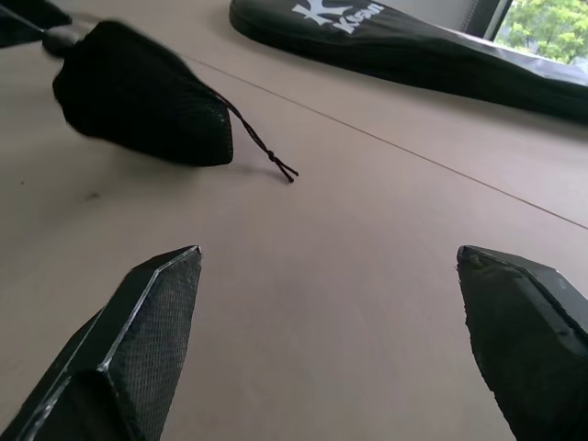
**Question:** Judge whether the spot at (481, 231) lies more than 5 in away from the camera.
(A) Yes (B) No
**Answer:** A

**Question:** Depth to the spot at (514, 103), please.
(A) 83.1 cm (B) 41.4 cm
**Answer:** B

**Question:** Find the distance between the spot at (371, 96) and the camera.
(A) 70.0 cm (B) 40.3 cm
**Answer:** B

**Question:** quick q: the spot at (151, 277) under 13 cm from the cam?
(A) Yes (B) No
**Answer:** A

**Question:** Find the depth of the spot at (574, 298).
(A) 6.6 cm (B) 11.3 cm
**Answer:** A

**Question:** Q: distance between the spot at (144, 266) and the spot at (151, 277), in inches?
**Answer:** 0.3 in

